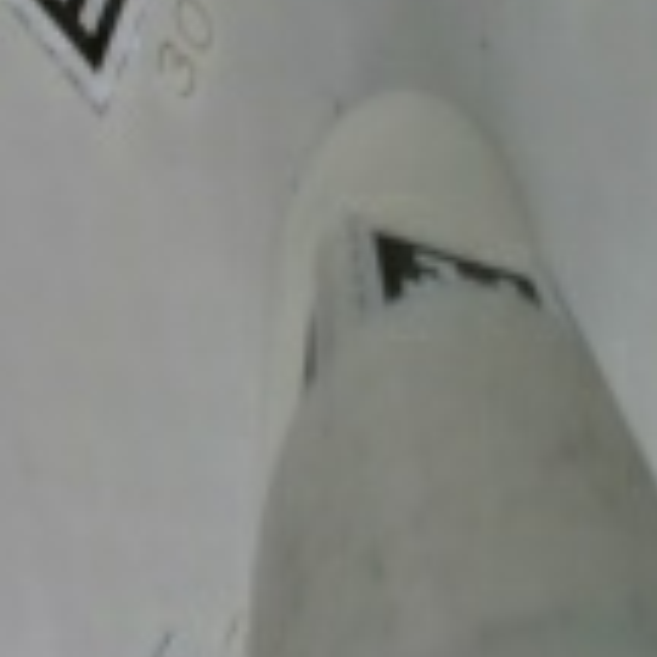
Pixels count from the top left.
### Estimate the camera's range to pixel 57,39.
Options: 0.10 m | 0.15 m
0.15 m

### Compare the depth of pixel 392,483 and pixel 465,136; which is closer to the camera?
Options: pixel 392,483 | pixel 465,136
pixel 392,483

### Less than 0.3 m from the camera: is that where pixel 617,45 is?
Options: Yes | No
Yes

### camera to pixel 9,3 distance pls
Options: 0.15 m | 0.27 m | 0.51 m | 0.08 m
0.15 m

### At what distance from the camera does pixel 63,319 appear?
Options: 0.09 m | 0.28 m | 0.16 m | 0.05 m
0.16 m

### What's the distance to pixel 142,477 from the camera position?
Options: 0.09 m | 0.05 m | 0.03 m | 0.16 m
0.16 m

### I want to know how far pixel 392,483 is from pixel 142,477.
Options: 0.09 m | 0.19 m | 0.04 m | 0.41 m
0.09 m

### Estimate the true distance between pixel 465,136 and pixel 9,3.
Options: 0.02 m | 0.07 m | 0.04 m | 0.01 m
0.07 m

